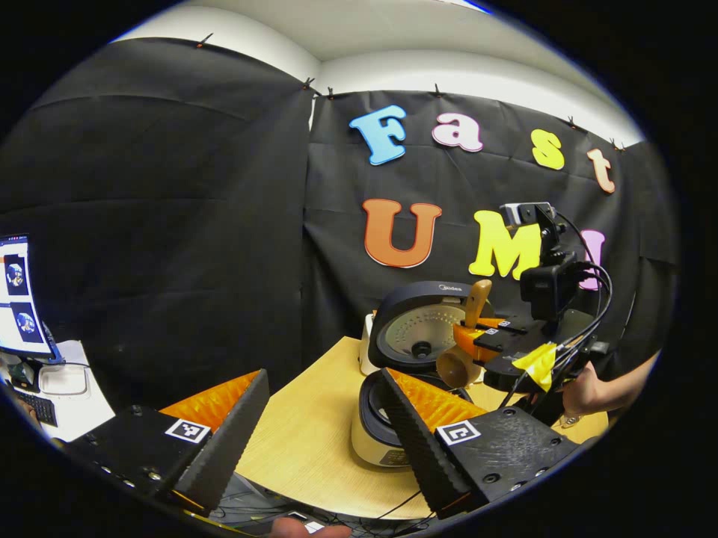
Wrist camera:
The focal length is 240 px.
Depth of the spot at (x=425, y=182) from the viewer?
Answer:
0.887 m.
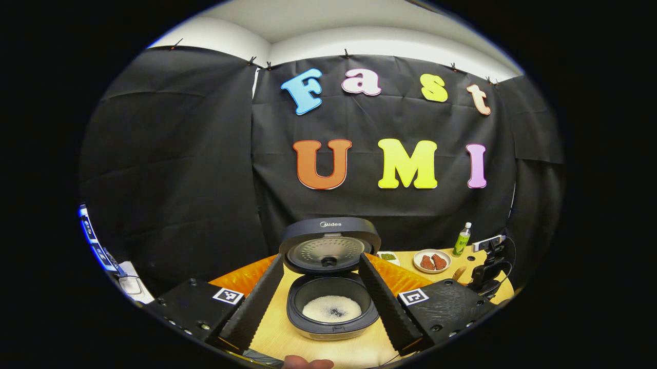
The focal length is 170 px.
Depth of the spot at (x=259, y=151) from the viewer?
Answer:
0.865 m.
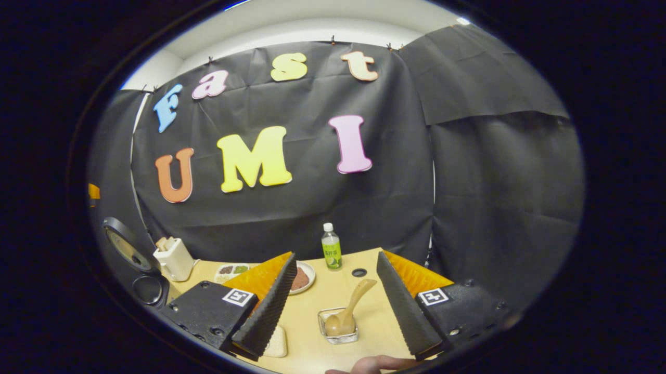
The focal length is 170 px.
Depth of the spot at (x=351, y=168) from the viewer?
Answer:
0.731 m.
